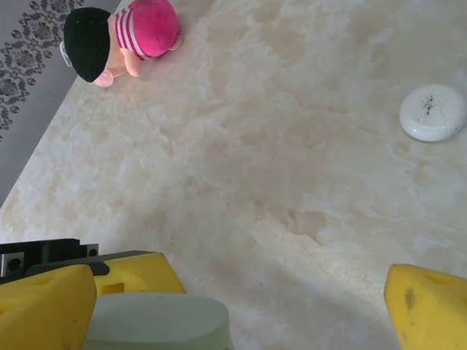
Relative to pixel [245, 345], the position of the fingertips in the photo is higher.
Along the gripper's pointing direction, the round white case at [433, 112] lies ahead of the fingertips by 17.5 centimetres.
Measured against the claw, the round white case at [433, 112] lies right.
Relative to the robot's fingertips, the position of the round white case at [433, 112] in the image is higher.
